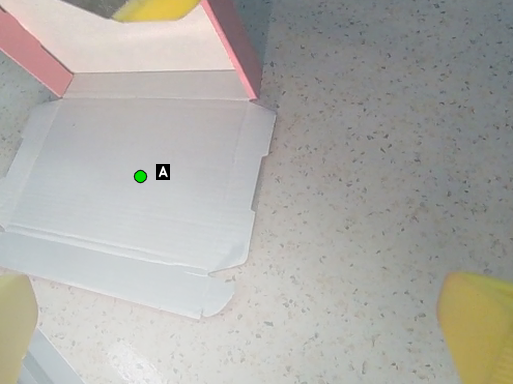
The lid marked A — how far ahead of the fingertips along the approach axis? 0.199 meters
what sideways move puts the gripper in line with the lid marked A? left by 0.070 meters
